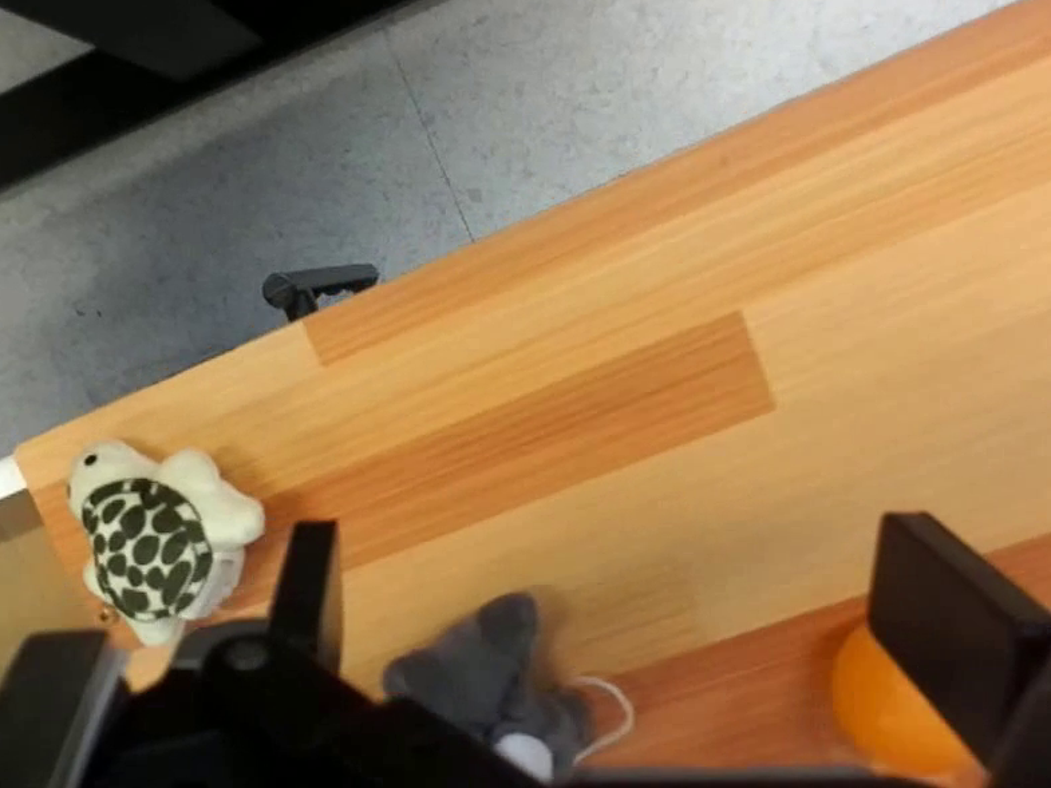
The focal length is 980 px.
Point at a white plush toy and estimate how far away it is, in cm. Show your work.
Pixel: (170, 521)
Opposite edges: (82, 454), (226, 597)
Span in the image = √((226 − 82)² + (597 − 454)²) = 203 px
Physical span ≈ 6.5 cm
Depth = focal length × physical span ÷ span in the image = 980 × 6.5 ÷ 203 = 31.4 cm
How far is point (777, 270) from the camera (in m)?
0.274
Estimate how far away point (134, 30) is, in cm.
63.7
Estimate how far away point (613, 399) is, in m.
0.285
